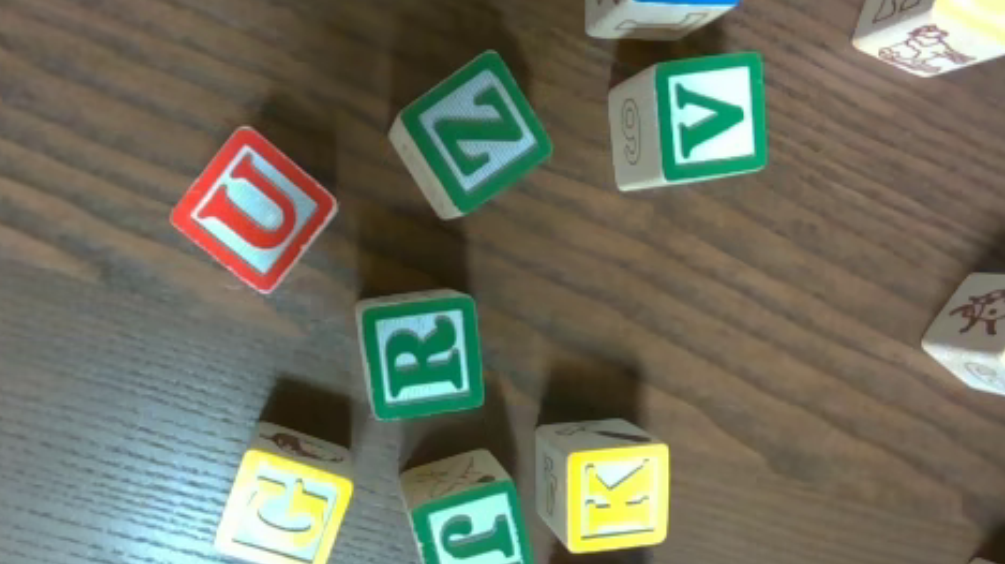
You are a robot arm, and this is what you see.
Which direction, left or right, is a sideways-moving arm going if it passes over the yellow block at [620, 475] before the green block at [416, 327]? left
With left and right reversed by mistake, which of the cube at [468, 136] or the yellow block at [620, 475] would be picked as 'the one on the left'? the yellow block
If you convert top-origin pixel y to y-up coordinates using y' = height - y, which has the smaller y', the yellow block at [620, 475] or the green block at [416, 327]? the yellow block
If you cropped rows off the top of the photo one at a time, which of the cube at [468, 136] or the yellow block at [620, 475] would disappear first? the cube
